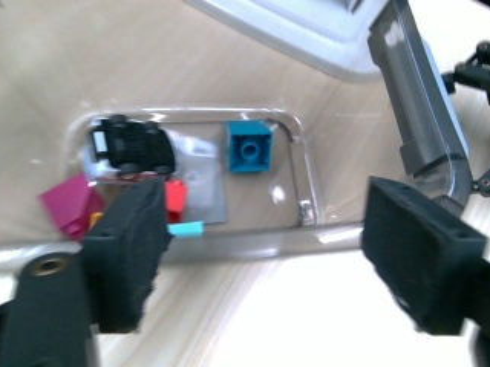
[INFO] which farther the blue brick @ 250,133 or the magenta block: The blue brick
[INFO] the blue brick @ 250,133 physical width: 3.2 cm
